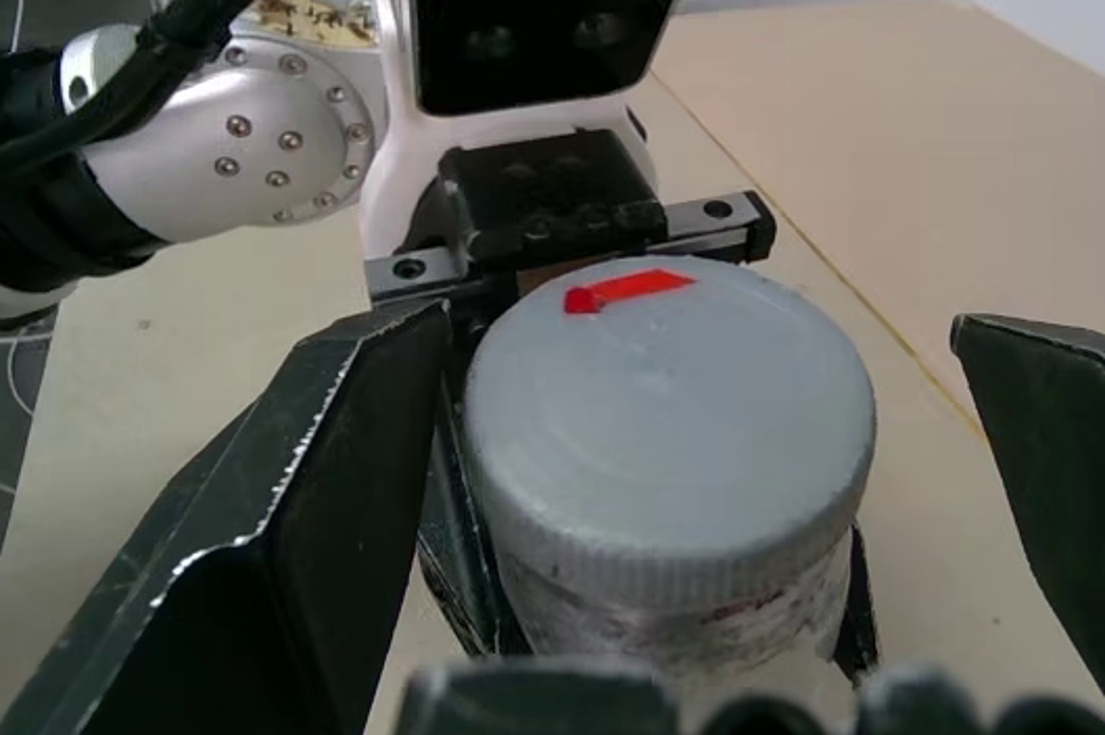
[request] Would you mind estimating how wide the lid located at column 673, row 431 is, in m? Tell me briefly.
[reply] 0.044 m, roughly.
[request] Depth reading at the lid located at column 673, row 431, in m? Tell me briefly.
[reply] Maybe 0.087 m.
